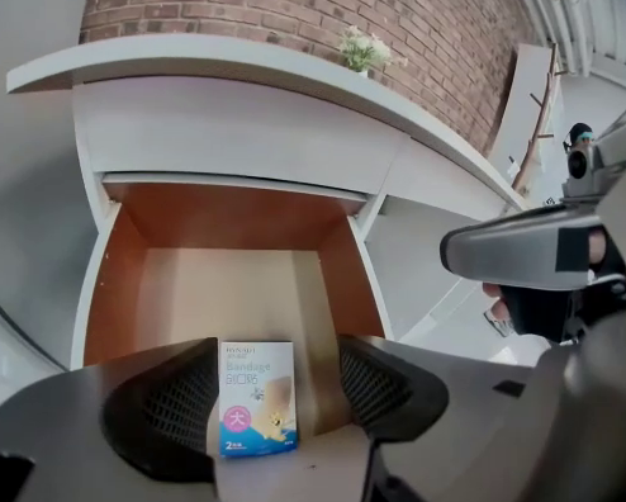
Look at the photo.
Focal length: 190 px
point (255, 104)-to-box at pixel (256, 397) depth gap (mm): 59
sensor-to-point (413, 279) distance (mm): 705
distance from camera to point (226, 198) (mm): 179
